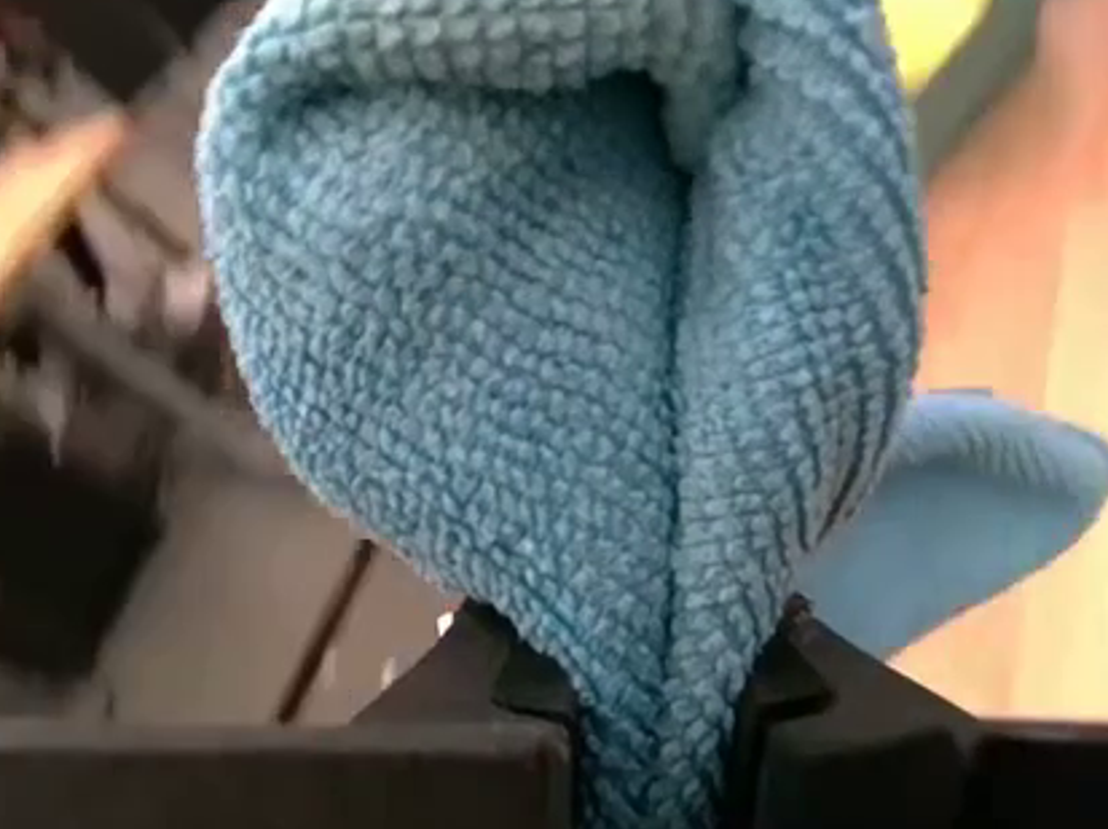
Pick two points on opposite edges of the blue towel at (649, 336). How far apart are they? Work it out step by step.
Actual span ≈ 5.9 cm
Opposite edges: (318, 493), (915, 211)
Apparent span = √((915 − 318)² + (493 − 211)²) = 660 px
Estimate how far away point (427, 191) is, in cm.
7.6
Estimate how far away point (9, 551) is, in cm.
205.3
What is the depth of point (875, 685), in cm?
6.3
